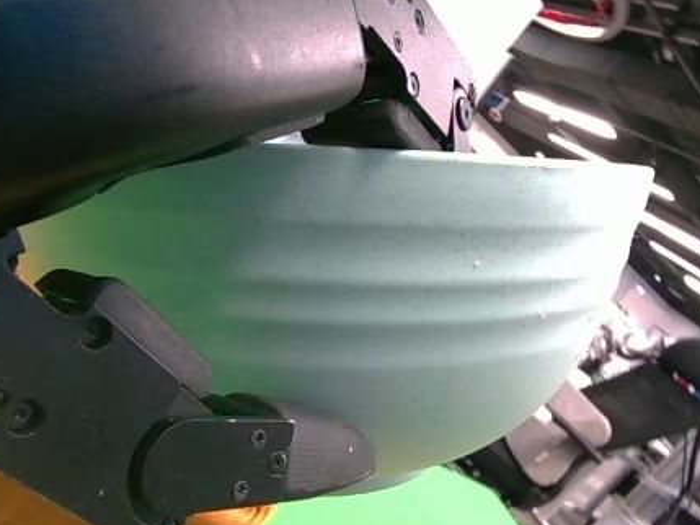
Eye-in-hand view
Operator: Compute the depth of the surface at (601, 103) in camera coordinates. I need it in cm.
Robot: 559.4
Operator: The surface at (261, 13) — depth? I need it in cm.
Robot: 6.7
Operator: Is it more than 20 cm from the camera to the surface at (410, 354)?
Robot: no
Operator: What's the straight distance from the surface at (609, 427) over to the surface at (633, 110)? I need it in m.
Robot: 4.411
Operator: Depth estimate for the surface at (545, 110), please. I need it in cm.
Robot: 575.2
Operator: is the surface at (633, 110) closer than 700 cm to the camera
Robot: yes
